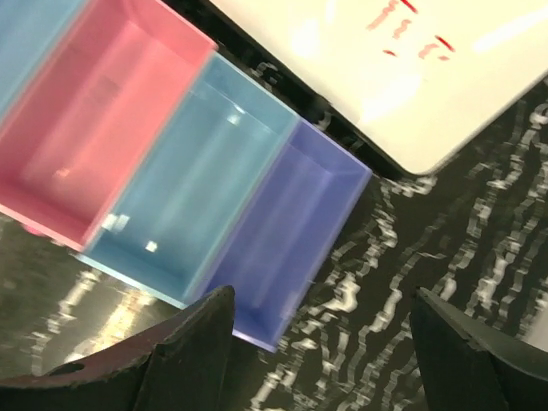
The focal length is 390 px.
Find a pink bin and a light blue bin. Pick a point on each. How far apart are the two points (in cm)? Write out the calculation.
Pink bin: at (85, 122), depth ≈ 30.4 cm
Light blue bin: at (176, 212), depth ≈ 33.6 cm
Offset across the image ≈ 9.1 cm
Depth offset = 33.6 − 30.4 = 3.2 cm
Total distance = √(offset across the image² + depth offset²) = √(9.1² + 3.2²) = 9.6 cm
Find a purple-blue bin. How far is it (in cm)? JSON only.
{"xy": [272, 255], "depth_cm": 37.0}
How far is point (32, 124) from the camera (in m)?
0.260
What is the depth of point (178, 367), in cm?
9.4
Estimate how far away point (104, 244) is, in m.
0.301
